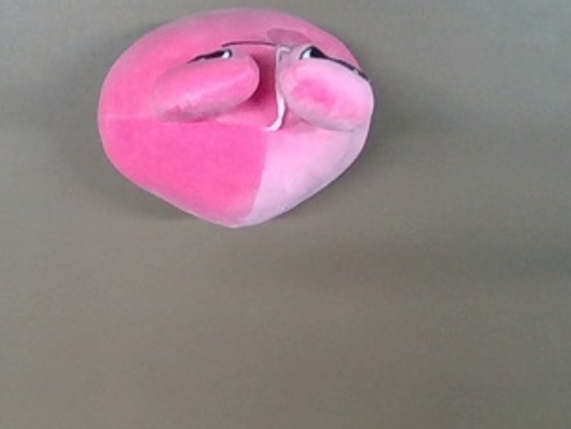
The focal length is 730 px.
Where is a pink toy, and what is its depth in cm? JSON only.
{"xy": [234, 110], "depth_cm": 41.1}
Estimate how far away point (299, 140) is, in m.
0.43
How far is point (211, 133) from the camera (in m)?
0.42
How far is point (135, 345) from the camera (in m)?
0.62
